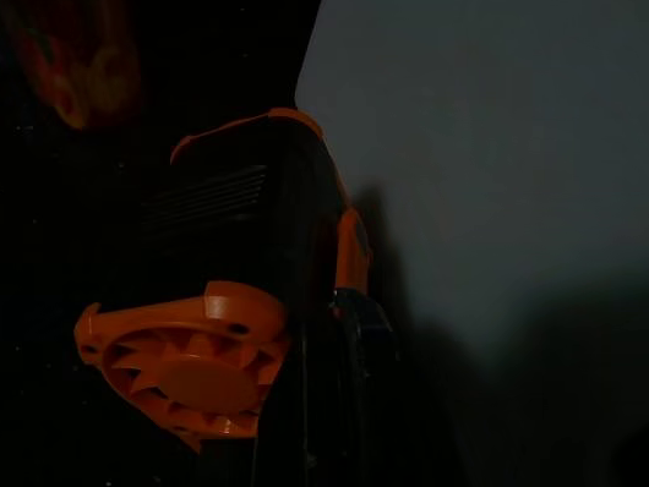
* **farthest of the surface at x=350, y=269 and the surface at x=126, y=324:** The surface at x=350, y=269.
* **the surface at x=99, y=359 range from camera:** 11.8 cm.
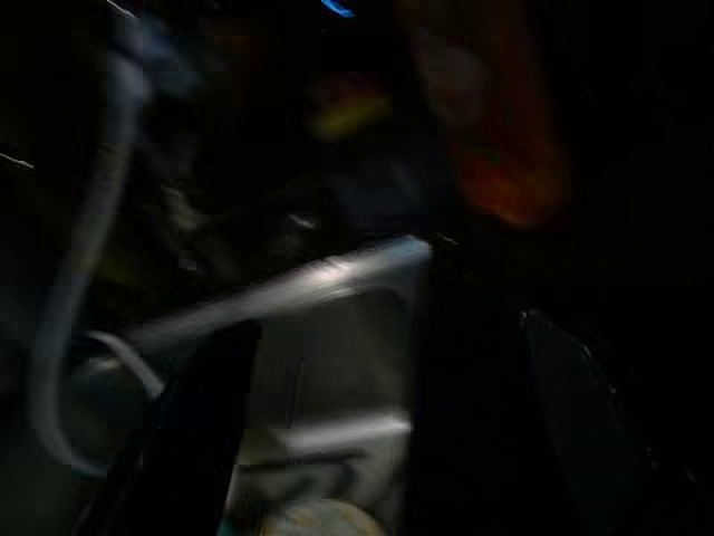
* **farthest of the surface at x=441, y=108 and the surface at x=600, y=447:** The surface at x=441, y=108.
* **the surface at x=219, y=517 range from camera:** 7.5 cm.
